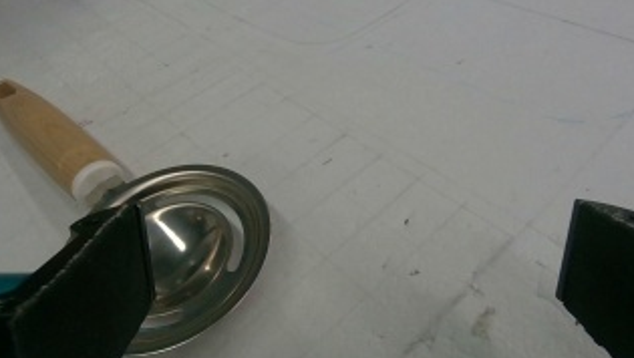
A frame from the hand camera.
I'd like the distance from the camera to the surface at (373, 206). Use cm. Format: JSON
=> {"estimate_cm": 15.9}
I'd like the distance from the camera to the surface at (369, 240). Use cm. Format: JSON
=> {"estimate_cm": 14.9}
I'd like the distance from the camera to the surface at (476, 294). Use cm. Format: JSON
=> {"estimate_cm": 13.1}
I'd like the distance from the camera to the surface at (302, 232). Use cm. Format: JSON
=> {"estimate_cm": 15.4}
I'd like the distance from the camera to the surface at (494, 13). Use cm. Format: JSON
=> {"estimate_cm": 24.0}
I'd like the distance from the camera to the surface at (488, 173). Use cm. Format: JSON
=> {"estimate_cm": 16.4}
